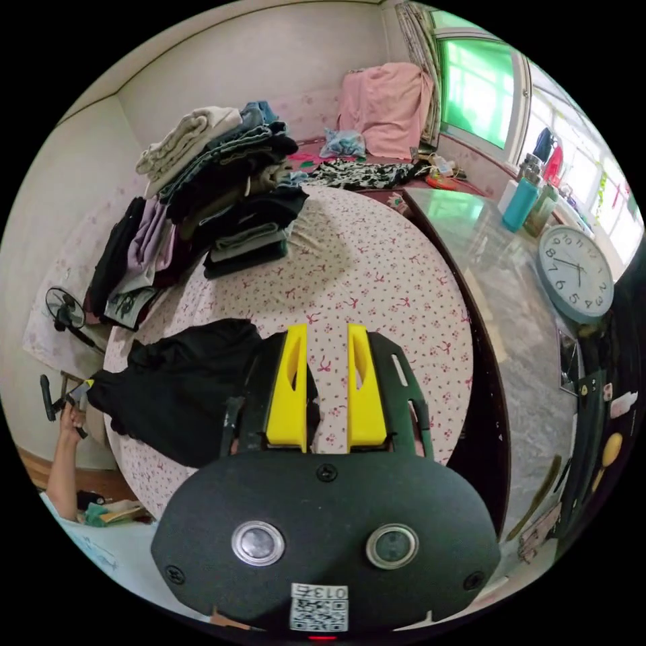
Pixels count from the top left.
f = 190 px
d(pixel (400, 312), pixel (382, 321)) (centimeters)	4.1
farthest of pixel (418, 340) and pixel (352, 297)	pixel (352, 297)
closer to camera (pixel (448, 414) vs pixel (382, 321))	pixel (448, 414)
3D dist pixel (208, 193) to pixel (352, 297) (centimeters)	35.6
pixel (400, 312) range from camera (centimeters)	35.0
